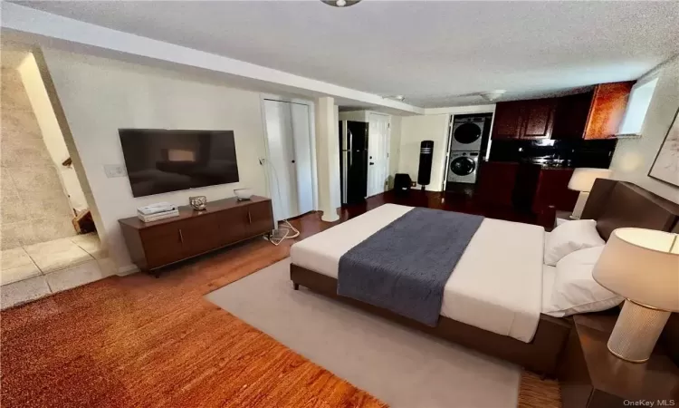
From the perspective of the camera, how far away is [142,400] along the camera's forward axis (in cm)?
137

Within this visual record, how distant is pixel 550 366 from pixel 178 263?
3.47m

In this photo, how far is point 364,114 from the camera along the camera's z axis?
17.4ft

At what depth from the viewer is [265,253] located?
3133 mm

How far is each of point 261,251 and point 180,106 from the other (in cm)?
200

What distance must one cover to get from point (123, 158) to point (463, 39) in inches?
134

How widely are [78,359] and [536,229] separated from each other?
154 inches

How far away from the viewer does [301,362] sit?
5.25 feet

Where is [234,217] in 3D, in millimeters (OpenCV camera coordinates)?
(-1332, 166, 3043)

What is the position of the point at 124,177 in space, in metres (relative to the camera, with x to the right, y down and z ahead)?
(-2.30, -0.29, 2.57)

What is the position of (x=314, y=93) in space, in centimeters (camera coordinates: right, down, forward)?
(-36, -157, 344)

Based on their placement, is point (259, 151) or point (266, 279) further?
point (259, 151)

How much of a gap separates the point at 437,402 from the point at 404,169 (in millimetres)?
6022

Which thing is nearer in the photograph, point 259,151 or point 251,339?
point 251,339

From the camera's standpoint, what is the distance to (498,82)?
3291 millimetres

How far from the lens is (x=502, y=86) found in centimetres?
351

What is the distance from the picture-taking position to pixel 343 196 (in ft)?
17.4

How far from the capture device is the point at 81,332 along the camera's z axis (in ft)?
6.04

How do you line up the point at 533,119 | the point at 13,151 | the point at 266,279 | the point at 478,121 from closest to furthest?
the point at 266,279
the point at 13,151
the point at 533,119
the point at 478,121

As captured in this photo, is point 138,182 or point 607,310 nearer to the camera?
point 607,310

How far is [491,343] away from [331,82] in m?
3.34

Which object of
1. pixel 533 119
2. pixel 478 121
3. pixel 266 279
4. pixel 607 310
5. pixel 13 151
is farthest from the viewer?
pixel 478 121

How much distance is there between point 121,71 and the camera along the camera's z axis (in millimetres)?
2422
